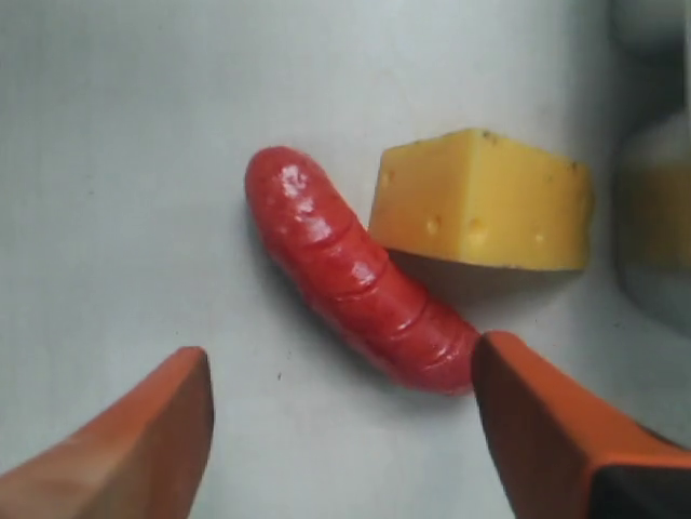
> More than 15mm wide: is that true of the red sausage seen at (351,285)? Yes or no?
Yes.
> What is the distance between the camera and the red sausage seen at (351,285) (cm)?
14.9cm.
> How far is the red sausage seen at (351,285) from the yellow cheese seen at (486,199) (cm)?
4.3cm.
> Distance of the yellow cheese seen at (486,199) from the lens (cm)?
13.9cm.
